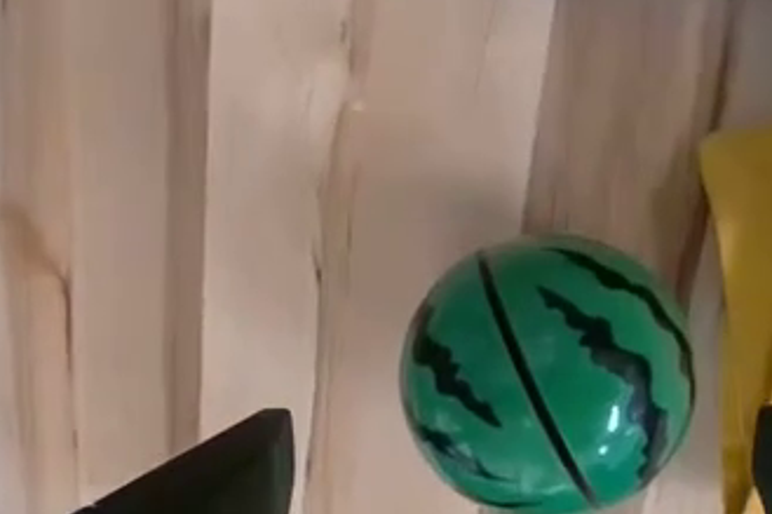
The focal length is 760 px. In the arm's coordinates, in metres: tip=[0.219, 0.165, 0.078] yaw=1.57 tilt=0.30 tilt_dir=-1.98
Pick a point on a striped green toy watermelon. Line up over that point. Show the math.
Striped green toy watermelon: pixel (547, 386)
Where the gripper would land: (567, 375)
Gap right in the image ≈ -0.003 m
Gap up in the image ≈ -0.002 m
Image right, in the arm's axes = (cos(yaw), sin(yaw)) = (cos(1.57), sin(1.57)) = (0.001, 1.000)
Image up, in the arm's axes = (-sin(yaw), cos(yaw)) = (-1.000, 0.001)
Move = gap right · image right + gap up · image up = -0.003 · (0.001, 1.000) + (-0.002) · (-1.000, 0.001) = (0.002, -0.003) m
Goal = tip + move = (0.219, 0.165) + (0.002, -0.003) = (0.221, 0.162) m
Length of the move = √(0.002² + (-0.003)²) = 0.004 m
Lined up already (within 0.02 m)? 0.004 < 0.02, so yes
